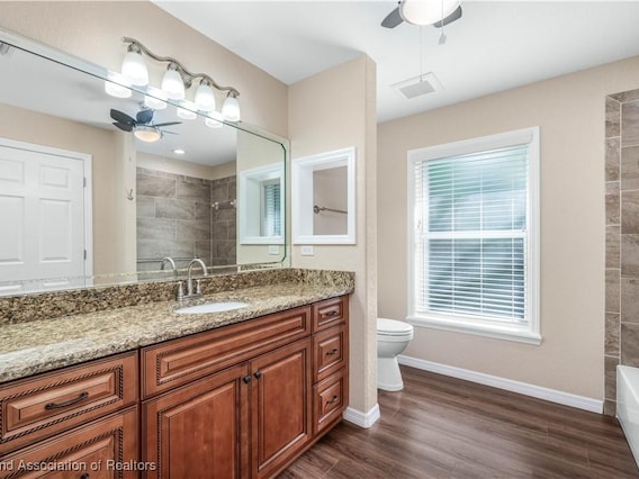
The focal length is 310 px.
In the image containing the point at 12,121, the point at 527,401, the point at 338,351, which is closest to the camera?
the point at 12,121

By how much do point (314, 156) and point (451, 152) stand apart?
4.54 ft

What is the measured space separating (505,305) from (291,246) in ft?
6.19

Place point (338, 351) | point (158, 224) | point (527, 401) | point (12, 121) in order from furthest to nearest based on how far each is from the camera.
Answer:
point (527, 401) → point (338, 351) → point (158, 224) → point (12, 121)

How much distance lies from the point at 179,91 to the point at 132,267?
0.99 metres

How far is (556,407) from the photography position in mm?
2304

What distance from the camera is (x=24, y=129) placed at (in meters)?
1.23

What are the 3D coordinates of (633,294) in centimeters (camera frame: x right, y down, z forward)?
(211, 37, 212)

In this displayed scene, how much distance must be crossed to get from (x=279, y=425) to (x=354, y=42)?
227 cm

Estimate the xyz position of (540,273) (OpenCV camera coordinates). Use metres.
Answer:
(1.73, 0.27, 2.45)

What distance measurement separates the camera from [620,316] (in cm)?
217

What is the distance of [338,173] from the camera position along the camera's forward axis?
2.90 m

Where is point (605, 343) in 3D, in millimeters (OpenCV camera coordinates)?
(2012, 733, 2216)

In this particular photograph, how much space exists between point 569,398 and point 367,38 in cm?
292

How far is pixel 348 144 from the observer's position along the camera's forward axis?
213 centimetres

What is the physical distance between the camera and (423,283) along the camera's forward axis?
308 cm

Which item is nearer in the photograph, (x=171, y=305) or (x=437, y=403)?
(x=171, y=305)

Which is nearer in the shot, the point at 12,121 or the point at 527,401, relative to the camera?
the point at 12,121

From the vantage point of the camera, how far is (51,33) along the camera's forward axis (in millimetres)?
1266

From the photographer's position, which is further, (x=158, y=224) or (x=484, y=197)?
(x=484, y=197)

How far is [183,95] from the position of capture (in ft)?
5.64

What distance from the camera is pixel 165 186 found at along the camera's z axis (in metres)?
1.75

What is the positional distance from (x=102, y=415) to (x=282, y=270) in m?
1.50
